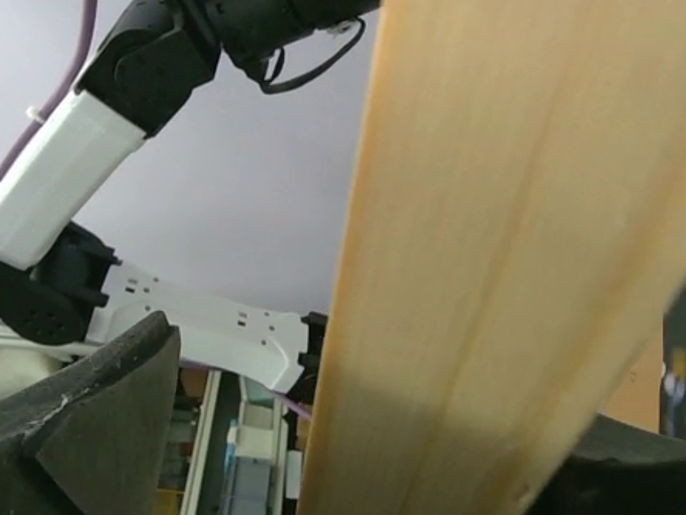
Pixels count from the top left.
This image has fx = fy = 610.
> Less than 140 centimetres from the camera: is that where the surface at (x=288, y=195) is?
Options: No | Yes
Yes
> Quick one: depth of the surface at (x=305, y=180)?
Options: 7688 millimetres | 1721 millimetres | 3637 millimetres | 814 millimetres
814 millimetres
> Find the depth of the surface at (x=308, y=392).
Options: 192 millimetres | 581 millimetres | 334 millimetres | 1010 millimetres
581 millimetres
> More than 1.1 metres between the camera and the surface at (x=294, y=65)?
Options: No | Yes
No
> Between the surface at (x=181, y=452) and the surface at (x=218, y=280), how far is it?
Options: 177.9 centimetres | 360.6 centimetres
177.9 centimetres
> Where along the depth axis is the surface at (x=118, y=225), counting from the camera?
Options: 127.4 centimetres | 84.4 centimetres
84.4 centimetres
